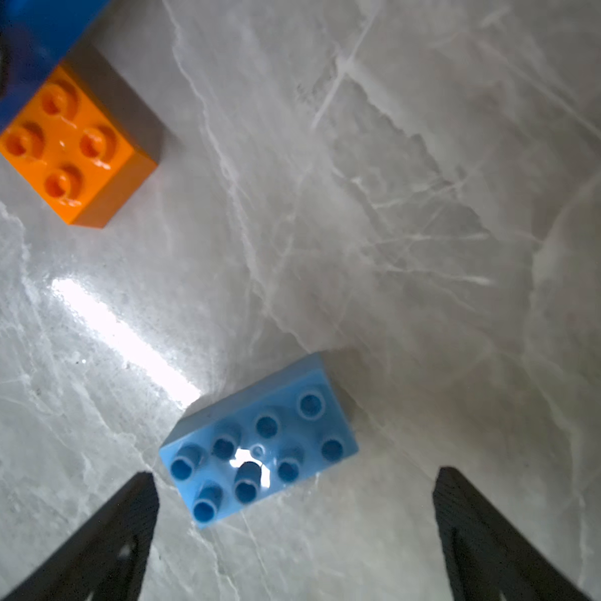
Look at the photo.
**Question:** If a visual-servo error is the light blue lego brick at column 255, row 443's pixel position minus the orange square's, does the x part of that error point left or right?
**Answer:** right

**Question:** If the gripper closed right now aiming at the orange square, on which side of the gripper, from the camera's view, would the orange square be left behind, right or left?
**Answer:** left

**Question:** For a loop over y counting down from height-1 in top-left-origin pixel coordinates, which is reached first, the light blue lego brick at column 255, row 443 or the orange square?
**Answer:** the light blue lego brick

